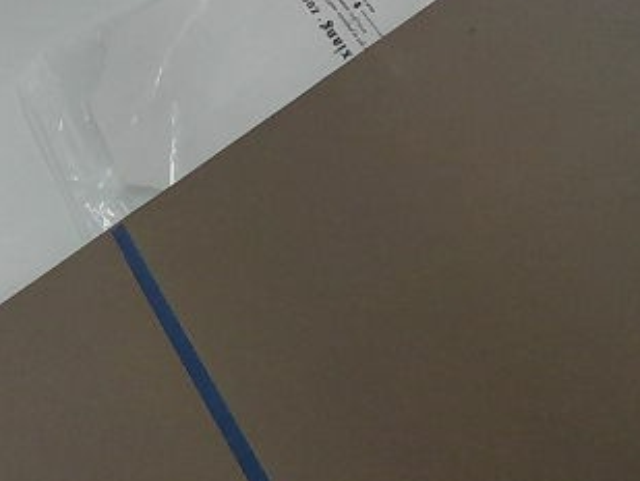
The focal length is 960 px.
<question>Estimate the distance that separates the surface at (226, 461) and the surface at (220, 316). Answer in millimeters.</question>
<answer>88 millimeters</answer>
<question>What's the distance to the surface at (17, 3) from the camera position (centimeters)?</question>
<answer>92.3 centimeters</answer>
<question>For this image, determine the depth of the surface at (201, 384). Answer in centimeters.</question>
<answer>57.2 centimeters</answer>
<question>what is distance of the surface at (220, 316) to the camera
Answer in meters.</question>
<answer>0.589 meters</answer>
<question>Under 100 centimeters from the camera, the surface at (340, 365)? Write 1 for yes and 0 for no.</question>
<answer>1</answer>
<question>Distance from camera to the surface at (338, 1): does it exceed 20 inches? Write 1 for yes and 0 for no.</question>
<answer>1</answer>
